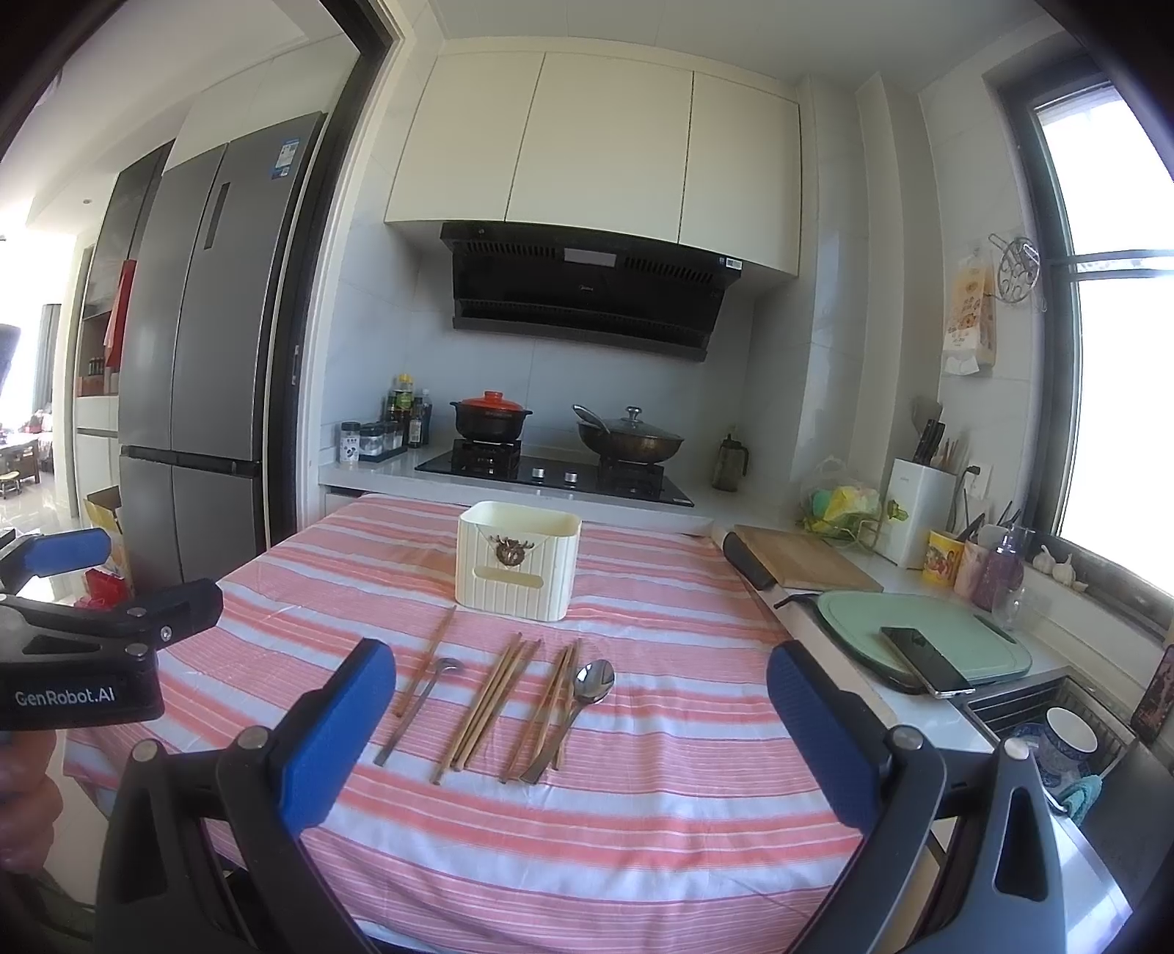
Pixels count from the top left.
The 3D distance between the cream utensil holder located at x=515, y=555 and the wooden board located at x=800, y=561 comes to five hundred twenty-eight millimetres.
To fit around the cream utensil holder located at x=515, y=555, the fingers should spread one hundred sixty-one millimetres.
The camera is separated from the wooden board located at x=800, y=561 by seven hundred sixty-three millimetres.
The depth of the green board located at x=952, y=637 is four hundred eighty-one millimetres.
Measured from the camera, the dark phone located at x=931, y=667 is three hundred ninety-three millimetres away.
